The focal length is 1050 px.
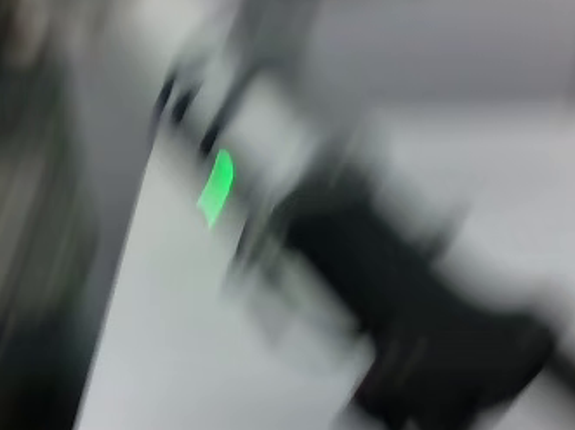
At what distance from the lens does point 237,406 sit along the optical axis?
547mm

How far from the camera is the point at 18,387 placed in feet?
5.338

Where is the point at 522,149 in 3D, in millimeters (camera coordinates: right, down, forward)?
(155, -43, 711)

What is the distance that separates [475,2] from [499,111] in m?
0.090

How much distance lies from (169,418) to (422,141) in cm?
28.8

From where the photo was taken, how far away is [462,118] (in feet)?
2.692

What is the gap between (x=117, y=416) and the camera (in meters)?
0.545

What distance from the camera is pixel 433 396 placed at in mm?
378

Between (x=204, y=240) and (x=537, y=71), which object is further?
(x=537, y=71)

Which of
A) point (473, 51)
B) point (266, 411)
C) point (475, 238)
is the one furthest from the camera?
point (473, 51)

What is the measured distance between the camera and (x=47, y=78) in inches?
92.50

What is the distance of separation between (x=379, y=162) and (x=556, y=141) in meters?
0.118

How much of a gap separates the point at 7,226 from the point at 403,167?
1338mm

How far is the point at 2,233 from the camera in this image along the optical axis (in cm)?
189.1

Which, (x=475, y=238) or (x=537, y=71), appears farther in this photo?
(x=537, y=71)

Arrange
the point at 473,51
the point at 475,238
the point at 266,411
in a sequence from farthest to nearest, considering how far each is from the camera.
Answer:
1. the point at 473,51
2. the point at 475,238
3. the point at 266,411

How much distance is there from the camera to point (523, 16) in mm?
776

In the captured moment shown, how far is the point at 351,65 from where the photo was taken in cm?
82.2

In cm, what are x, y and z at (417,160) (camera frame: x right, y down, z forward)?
(8.7, -3.6, 70.9)

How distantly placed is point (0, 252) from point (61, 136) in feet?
1.259

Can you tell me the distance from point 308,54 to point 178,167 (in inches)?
6.45

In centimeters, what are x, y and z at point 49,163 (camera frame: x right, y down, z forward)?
(-47.2, -10.2, 207.0)
